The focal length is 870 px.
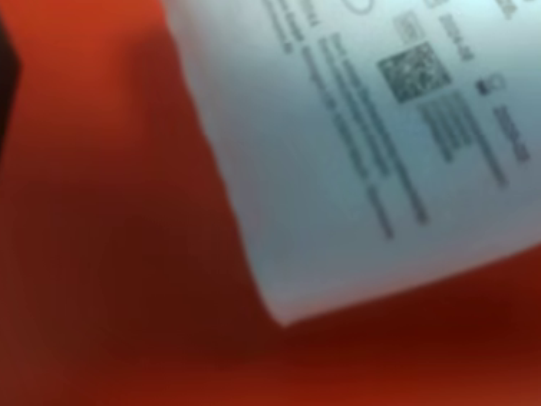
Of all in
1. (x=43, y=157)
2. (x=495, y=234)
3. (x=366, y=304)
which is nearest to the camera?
(x=495, y=234)

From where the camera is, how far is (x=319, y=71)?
0.126 meters

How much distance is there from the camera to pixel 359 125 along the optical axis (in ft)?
0.399

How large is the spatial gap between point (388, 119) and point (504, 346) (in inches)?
1.56

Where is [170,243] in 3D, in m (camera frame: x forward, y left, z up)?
(0.146, 0.017, -0.007)

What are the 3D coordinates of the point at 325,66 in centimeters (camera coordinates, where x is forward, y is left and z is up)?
(12.6, -0.8, 2.0)

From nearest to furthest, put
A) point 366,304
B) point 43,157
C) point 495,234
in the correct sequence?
point 495,234 → point 366,304 → point 43,157

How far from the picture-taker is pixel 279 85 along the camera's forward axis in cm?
12.6

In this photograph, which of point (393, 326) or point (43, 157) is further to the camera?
point (43, 157)

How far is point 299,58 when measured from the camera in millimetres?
127

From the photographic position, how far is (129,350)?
138mm

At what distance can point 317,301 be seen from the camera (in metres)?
0.117

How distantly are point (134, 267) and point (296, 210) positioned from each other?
0.124ft

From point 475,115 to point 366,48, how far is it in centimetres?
1.9

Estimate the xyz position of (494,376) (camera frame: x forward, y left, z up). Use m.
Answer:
(0.129, -0.033, -0.026)

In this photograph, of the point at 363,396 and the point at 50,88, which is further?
the point at 50,88

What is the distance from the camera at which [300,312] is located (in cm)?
11.7

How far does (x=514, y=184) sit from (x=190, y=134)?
6.2 centimetres

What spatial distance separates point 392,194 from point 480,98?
0.019 metres

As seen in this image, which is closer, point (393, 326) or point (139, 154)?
point (393, 326)

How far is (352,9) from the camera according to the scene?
12.9 centimetres

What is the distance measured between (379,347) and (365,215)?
0.026 metres

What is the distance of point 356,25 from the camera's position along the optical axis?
12.8cm
